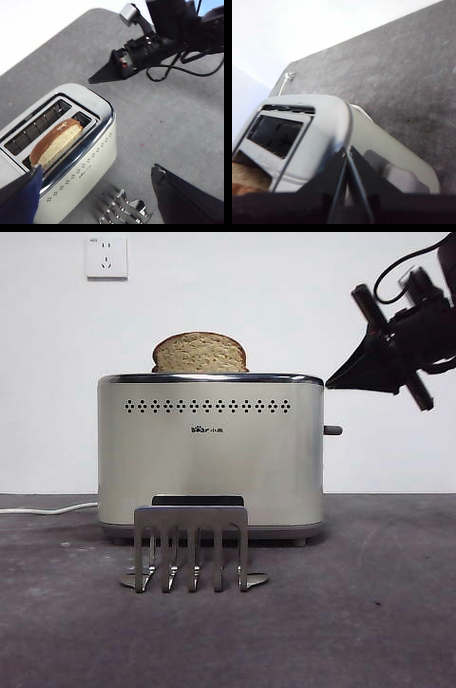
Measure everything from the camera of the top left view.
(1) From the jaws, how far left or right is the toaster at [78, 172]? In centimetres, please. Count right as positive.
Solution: -3.3
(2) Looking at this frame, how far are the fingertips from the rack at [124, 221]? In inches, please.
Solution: 16.2
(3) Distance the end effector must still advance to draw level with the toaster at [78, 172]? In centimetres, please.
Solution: 25.0
